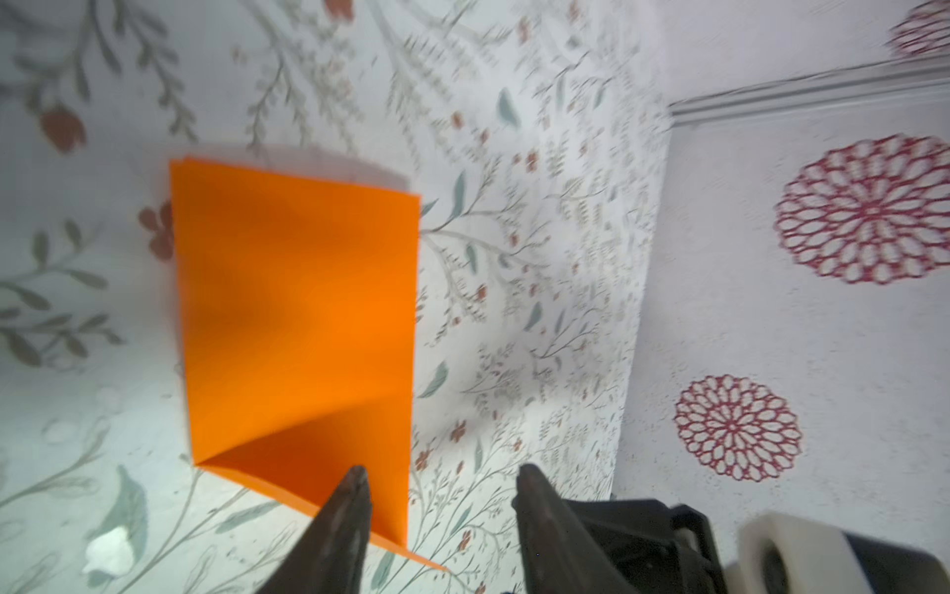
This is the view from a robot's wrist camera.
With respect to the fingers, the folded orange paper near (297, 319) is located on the left.
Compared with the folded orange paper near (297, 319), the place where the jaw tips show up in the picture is lower.
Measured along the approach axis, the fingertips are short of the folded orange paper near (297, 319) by 5.6 centimeters.
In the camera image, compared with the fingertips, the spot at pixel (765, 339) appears higher.
